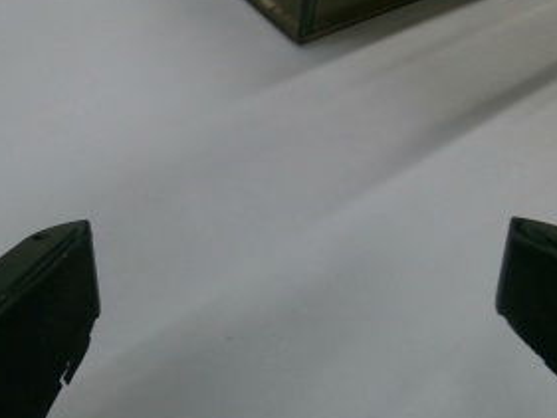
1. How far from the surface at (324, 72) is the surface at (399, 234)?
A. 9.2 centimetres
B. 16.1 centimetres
A
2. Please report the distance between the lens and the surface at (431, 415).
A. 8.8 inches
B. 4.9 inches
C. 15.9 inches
B
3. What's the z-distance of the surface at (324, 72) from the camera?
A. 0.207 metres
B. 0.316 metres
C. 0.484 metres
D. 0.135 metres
A
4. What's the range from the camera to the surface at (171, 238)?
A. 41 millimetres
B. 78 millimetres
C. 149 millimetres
C
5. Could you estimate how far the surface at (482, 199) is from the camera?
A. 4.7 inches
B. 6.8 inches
B
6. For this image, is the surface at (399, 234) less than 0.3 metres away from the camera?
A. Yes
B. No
A
